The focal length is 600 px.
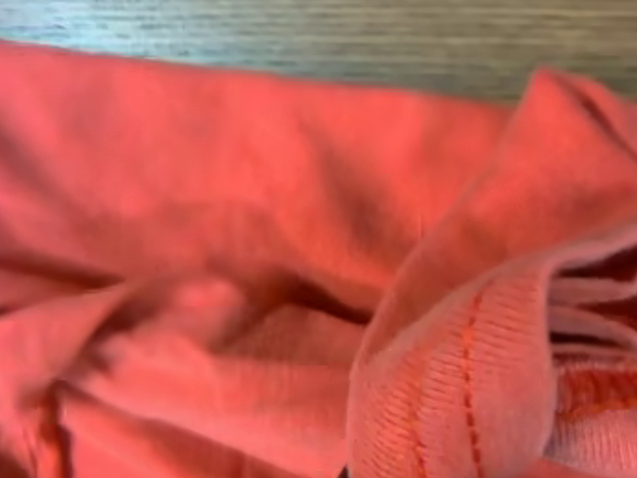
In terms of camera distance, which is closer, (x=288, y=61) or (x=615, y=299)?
(x=615, y=299)

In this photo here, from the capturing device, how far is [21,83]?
6.40 inches

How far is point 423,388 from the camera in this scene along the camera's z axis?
79mm

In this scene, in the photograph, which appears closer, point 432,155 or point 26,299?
point 432,155

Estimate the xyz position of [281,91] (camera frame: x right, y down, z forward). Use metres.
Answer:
(-0.008, -0.033, 0.141)

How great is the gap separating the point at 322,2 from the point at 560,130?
2.57 inches

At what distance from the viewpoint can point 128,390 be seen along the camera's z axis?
0.143 metres

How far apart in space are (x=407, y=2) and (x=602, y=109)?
5.2cm

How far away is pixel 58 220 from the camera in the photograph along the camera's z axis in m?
0.162

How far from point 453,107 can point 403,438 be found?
0.075 metres

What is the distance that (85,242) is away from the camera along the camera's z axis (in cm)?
16.0

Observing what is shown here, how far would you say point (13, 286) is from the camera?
0.156m

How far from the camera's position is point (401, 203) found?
13.3cm

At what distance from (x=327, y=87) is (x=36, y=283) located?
0.086 meters

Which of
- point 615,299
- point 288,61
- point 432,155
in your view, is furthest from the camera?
point 288,61

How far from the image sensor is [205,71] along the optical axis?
5.87 inches

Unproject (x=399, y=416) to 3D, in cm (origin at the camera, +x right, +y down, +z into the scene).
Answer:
(1.1, 2.4, 7.9)

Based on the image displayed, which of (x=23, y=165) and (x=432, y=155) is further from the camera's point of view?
(x=23, y=165)

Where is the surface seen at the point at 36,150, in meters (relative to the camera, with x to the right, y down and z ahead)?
(-0.069, -0.022, 0.163)

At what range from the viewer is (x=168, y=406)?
5.49 inches

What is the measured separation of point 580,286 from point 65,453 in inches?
5.76

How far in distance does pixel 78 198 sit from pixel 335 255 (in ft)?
0.224

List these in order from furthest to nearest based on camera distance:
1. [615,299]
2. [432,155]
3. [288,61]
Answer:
[288,61] > [432,155] > [615,299]
